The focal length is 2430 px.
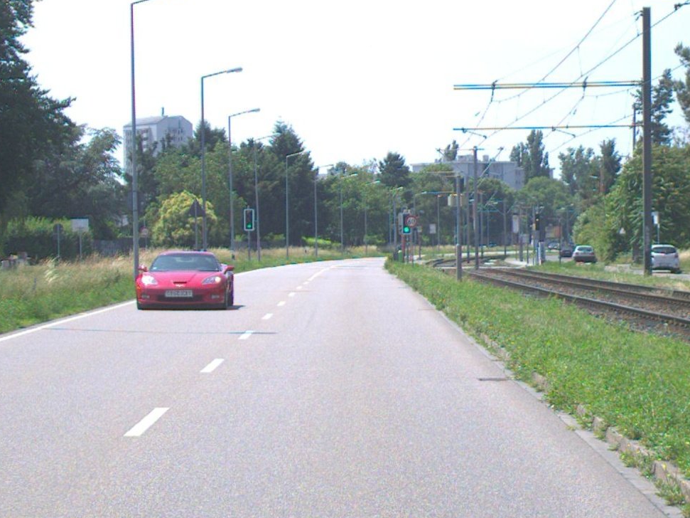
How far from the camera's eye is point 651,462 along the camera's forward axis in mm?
16101

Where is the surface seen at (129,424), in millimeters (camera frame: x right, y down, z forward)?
(-1751, 1337, 19825)

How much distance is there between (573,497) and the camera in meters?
14.5

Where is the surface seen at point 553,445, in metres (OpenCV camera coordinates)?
(1.54, 1.37, 18.04)

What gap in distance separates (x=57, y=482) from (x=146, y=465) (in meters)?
1.29

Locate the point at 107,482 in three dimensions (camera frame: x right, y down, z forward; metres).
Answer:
(-1.48, 1.39, 15.20)

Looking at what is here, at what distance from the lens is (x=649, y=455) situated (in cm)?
1645

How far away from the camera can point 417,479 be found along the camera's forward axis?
15.5m

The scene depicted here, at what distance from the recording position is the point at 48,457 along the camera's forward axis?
16997 millimetres

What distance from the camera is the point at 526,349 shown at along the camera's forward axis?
30.2 m

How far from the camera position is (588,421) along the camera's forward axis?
20.2 m

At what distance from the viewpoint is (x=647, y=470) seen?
52.4 ft

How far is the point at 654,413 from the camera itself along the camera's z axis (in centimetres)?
1814
